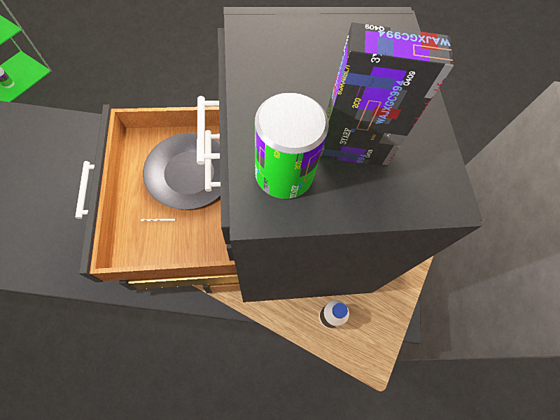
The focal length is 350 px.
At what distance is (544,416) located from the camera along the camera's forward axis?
162.5cm

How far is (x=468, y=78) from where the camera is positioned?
2.429m

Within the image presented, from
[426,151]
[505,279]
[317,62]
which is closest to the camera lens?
[426,151]

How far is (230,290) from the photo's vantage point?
32.00 inches

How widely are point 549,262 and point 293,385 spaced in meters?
1.243

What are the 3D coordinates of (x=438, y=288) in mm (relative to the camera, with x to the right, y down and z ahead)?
(502, 247, 1123)

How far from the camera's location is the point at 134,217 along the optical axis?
69.0 cm

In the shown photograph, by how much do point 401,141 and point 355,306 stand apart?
53.0 cm

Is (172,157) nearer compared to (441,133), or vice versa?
(441,133)

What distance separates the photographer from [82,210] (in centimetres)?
65.2

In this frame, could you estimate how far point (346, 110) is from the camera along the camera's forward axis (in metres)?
0.376

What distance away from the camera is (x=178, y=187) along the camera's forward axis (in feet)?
2.352

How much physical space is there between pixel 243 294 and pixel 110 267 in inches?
10.15

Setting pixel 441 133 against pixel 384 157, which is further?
pixel 441 133

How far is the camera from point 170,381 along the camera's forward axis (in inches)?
62.46

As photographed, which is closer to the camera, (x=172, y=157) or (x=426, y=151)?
(x=426, y=151)

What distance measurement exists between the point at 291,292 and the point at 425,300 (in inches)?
26.04

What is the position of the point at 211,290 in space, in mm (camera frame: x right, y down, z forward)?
(-154, 183, 802)

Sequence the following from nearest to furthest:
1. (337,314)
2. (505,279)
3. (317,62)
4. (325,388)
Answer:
1. (317,62)
2. (337,314)
3. (505,279)
4. (325,388)

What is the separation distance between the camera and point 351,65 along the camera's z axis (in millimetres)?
320

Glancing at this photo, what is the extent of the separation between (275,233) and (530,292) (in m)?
0.625

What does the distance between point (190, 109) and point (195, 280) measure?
348 mm

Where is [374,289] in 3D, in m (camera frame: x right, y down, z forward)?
(0.217, 0.182, 0.811)
